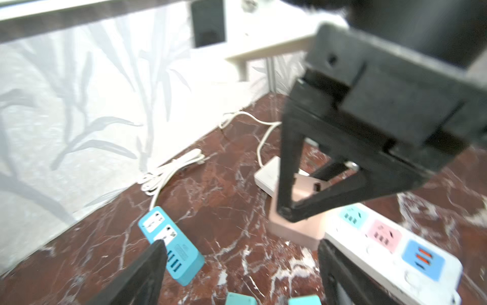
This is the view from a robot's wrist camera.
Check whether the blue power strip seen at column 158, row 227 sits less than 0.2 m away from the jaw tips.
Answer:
no
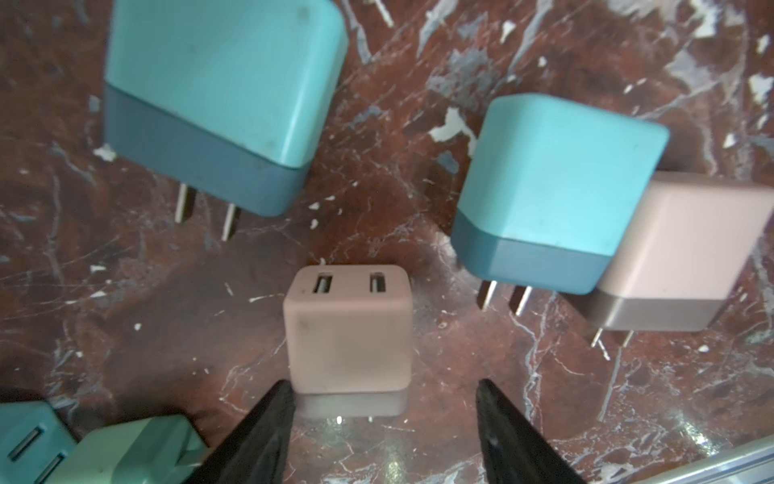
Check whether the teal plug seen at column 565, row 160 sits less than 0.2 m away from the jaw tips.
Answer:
yes
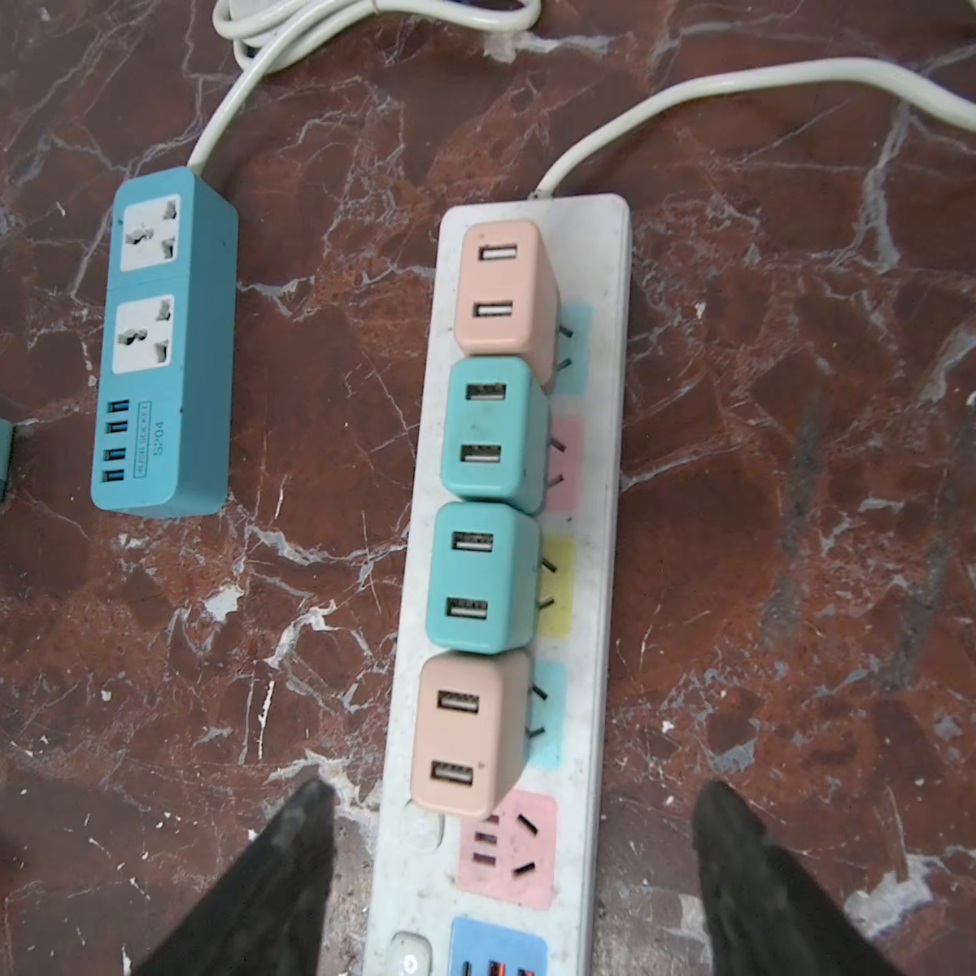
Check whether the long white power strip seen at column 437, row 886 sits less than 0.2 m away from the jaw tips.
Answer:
yes
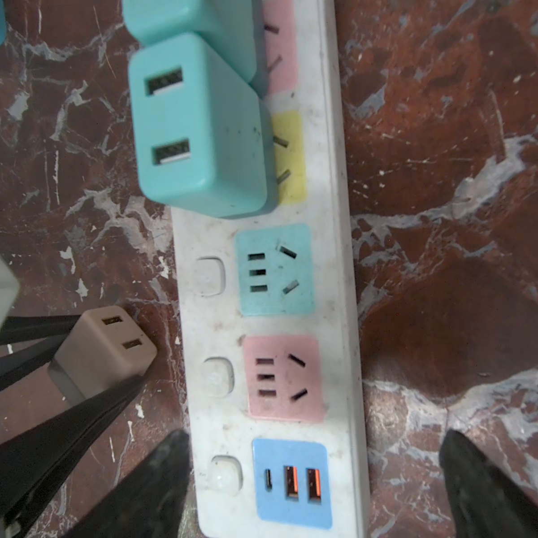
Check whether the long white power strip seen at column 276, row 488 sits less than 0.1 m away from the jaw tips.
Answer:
yes
